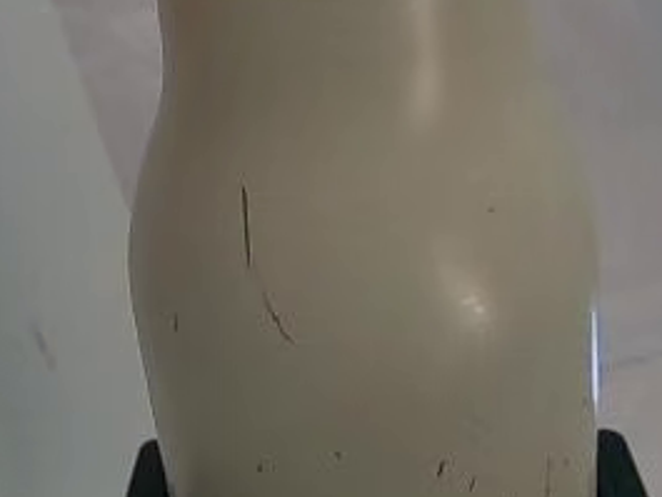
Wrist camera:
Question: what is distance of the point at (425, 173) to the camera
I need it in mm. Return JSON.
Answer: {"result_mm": 122}

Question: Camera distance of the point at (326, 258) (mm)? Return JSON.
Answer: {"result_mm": 124}

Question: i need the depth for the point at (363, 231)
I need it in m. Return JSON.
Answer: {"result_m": 0.123}

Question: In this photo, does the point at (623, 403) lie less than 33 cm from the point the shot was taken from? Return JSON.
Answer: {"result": false}

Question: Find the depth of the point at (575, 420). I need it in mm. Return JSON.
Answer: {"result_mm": 147}

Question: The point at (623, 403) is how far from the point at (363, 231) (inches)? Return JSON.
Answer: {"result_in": 18.7}

